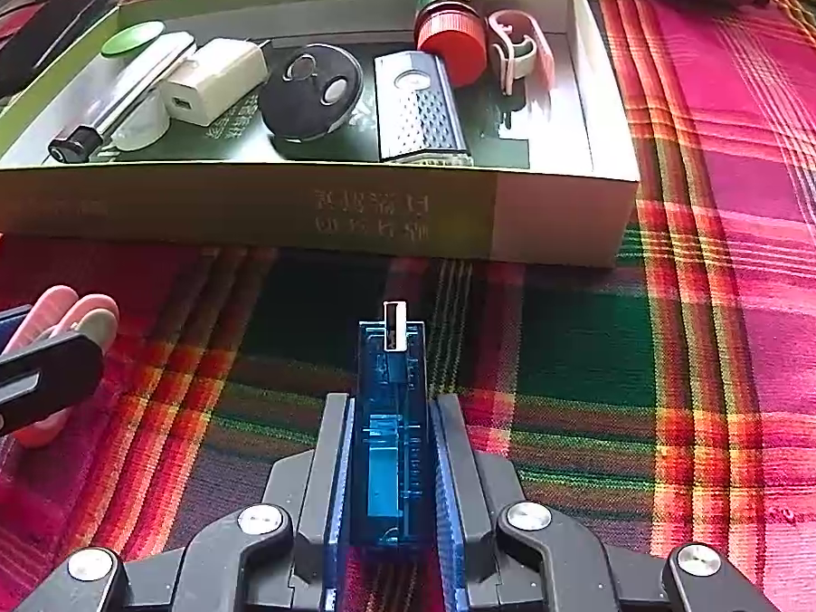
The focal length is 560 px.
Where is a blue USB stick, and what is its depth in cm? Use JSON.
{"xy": [391, 454], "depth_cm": 10.9}
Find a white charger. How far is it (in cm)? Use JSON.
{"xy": [220, 73], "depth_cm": 21.4}
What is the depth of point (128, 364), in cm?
15.2
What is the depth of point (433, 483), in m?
0.107
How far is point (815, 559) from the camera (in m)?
0.092
